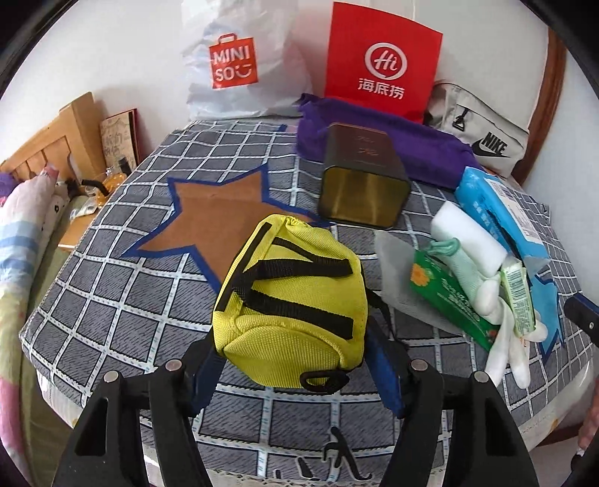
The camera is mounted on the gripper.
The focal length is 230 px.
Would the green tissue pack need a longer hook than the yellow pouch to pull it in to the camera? yes
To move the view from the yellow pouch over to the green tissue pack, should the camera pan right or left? right
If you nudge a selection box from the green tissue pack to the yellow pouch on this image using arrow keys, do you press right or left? left
